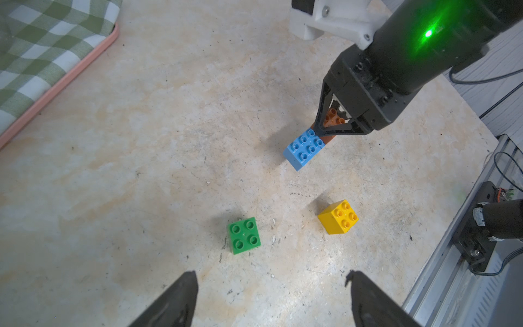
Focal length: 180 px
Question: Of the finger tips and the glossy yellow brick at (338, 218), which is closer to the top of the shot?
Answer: The glossy yellow brick at (338, 218) is nearer the top of the shot than the finger tips.

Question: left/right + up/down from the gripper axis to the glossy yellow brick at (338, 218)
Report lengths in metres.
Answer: To center the glossy yellow brick at (338, 218) on the tool axis, the gripper moves 0.093 m to the right and 0.071 m down.

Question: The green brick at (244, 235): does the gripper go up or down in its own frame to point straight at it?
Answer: In the gripper's own frame, the vertical direction toward the green brick at (244, 235) is down.

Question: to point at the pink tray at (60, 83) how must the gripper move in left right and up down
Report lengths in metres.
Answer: Move the gripper 0.250 m to the left and 0.079 m up.

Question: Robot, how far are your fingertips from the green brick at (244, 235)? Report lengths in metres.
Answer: My estimate: 0.111 m.

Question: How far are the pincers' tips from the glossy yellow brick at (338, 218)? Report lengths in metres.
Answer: Around 0.173 m to the glossy yellow brick at (338, 218).

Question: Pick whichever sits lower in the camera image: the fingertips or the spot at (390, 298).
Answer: The spot at (390, 298) is lower in the camera image.

